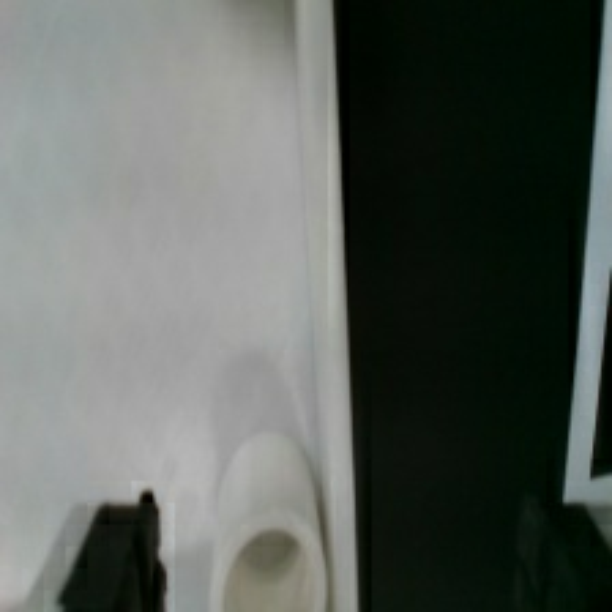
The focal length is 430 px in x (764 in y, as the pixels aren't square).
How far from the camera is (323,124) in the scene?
0.13 m

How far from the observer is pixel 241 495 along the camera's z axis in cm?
13.1

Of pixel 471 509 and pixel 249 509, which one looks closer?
pixel 249 509

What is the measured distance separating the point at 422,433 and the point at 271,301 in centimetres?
6.3

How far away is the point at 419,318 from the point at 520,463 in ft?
0.19

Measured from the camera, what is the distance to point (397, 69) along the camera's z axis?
0.14 m

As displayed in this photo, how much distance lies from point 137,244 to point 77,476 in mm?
47

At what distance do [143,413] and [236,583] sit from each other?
0.04 metres

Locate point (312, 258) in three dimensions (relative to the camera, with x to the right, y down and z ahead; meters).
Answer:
(0.001, -0.008, 0.138)

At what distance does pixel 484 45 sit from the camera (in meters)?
0.14

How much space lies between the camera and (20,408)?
13.0cm

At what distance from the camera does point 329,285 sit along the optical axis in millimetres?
136

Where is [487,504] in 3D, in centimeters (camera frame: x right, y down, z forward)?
(6.9, 4.4, 16.9)

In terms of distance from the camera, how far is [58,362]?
13.0cm

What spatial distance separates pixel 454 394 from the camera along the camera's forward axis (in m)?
0.16

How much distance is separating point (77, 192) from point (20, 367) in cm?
3.5

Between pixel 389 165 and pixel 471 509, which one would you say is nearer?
pixel 389 165

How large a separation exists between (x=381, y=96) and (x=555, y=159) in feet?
0.21

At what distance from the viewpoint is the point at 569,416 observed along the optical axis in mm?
168

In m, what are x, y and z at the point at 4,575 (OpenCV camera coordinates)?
(-0.098, 0.049, 0.137)
